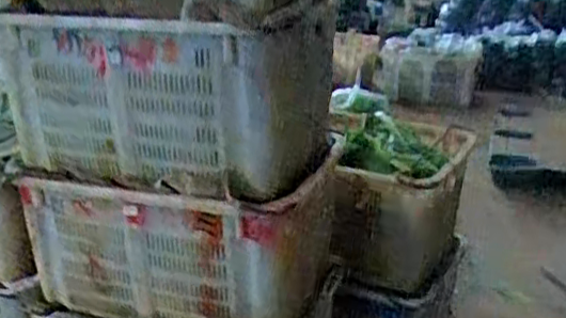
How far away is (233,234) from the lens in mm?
1275

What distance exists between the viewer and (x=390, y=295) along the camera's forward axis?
177.5 centimetres

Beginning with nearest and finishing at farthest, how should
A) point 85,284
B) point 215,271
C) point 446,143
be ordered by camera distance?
point 215,271 < point 85,284 < point 446,143

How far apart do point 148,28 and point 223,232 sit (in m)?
0.390

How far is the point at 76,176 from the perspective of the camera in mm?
1340

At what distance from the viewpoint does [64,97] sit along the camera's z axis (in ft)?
4.239

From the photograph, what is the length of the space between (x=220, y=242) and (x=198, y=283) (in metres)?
0.102

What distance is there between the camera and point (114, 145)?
50.87 inches

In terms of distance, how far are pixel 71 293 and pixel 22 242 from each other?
0.152 meters

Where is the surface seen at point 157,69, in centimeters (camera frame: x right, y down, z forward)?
(-21.3, -15.2, 117.4)

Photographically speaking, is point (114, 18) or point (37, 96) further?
point (37, 96)

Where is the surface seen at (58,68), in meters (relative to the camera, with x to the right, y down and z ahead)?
(-0.413, -0.166, 1.267)

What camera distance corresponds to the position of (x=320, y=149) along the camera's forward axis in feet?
5.406

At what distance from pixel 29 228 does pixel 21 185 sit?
0.374 ft

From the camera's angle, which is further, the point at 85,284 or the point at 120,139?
the point at 85,284

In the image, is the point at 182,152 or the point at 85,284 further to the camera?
the point at 85,284

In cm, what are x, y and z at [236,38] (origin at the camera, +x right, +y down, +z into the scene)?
(-7.4, -19.1, 110.2)

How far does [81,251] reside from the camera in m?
1.406

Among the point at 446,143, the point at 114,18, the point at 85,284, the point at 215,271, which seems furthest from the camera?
the point at 446,143

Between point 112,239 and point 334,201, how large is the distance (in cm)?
52.0

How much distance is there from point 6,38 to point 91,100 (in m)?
0.203

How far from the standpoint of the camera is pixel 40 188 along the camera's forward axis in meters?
1.382

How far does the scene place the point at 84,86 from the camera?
126.0 cm
